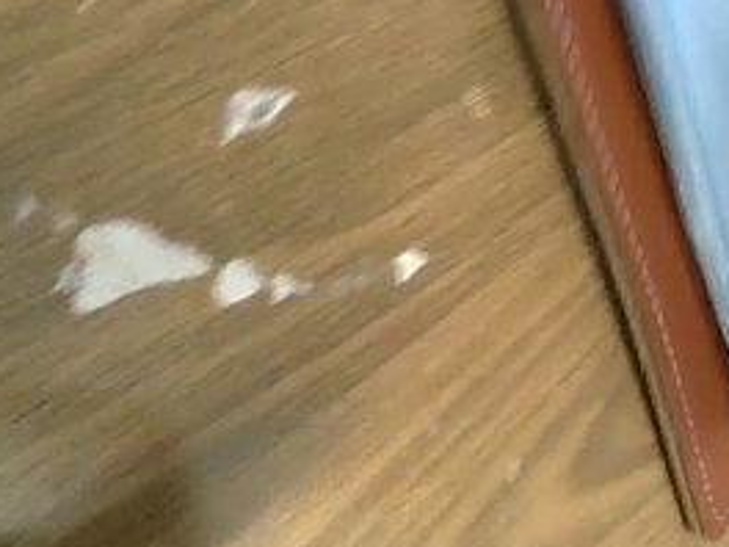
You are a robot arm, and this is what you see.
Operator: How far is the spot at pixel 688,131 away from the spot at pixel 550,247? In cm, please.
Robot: Around 2.5 centimeters
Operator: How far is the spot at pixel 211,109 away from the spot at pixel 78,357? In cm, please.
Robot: Around 2.5 centimeters
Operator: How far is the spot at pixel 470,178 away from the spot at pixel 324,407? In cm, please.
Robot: Around 3.2 centimeters
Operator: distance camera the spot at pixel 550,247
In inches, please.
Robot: Around 5.4 inches
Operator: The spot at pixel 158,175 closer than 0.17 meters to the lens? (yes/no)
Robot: Yes
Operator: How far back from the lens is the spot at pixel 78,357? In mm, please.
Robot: Around 92 millimeters
